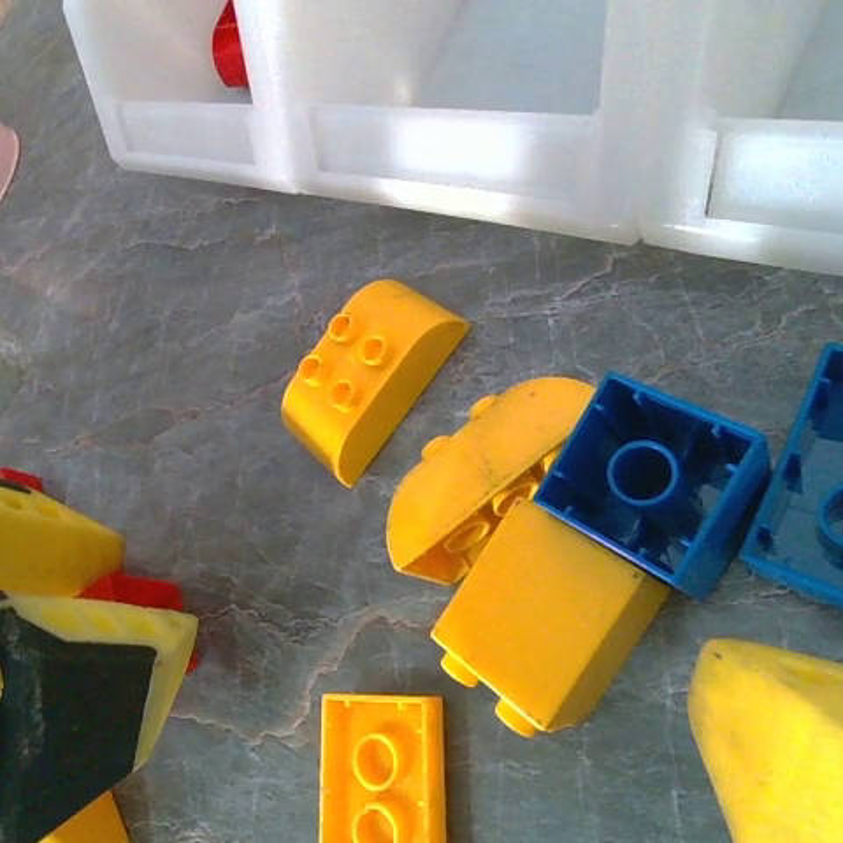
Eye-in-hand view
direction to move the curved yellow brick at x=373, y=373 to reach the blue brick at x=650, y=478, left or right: right
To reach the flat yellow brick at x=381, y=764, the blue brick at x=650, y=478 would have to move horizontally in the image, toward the left.
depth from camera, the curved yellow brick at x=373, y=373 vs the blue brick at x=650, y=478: farther
